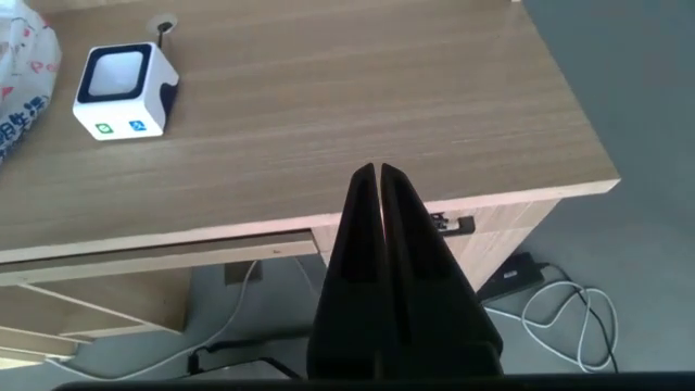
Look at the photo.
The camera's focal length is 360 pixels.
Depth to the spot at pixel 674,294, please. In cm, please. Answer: 91.5 centimeters
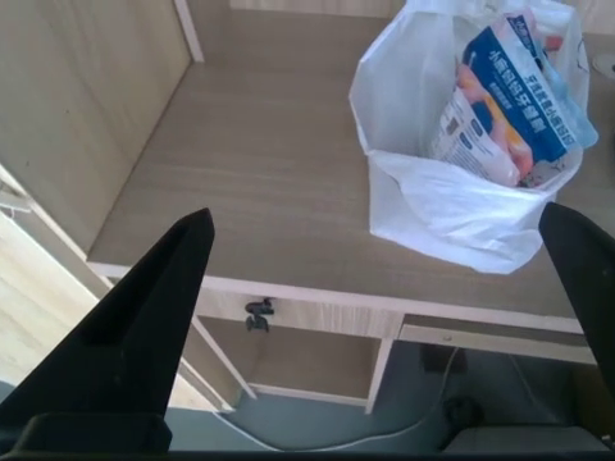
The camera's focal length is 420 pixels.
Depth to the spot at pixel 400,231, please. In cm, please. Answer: 37.6 centimeters
